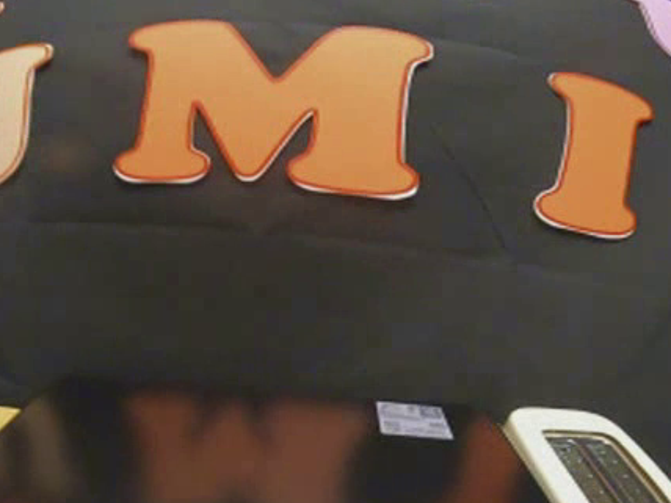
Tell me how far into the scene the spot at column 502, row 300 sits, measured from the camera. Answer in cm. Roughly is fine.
62 centimetres
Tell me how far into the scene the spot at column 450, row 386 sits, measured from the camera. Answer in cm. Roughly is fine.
64 centimetres
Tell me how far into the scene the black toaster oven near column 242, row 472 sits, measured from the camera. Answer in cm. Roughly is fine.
27 centimetres
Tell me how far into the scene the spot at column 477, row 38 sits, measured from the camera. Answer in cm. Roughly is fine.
56 centimetres
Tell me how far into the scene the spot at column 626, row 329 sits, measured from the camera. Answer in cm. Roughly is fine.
64 centimetres
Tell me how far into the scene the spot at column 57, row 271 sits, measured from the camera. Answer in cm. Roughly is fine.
60 centimetres
